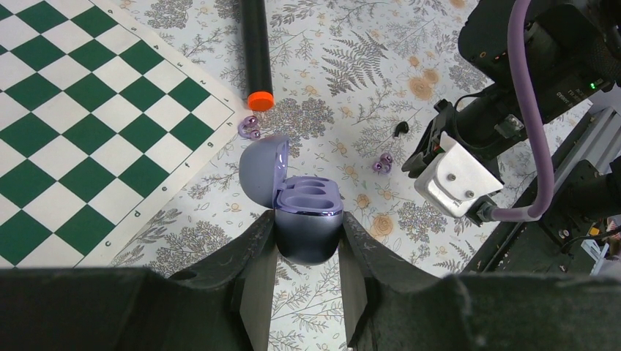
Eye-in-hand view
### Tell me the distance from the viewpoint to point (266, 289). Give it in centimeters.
I'd say 11.5 centimeters.

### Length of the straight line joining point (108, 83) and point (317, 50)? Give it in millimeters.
About 286 millimeters apart.

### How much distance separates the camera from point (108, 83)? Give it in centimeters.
It's roughly 36.2 centimeters from the lens.

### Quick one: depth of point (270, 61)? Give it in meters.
Estimated at 0.447 meters.

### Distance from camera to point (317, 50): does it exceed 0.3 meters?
Yes

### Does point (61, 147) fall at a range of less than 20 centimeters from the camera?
No

